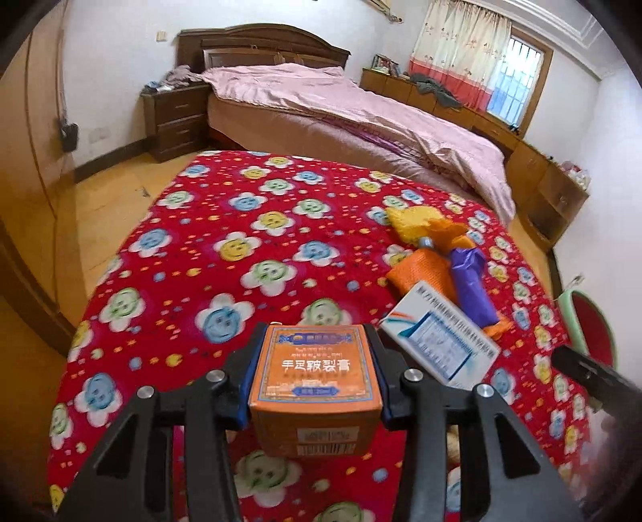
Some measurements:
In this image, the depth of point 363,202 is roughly 30 cm.
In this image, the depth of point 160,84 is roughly 107 cm.
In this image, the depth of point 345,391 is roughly 7 cm.
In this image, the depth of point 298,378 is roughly 8 cm.
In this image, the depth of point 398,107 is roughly 161 cm.
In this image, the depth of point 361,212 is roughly 29 cm.
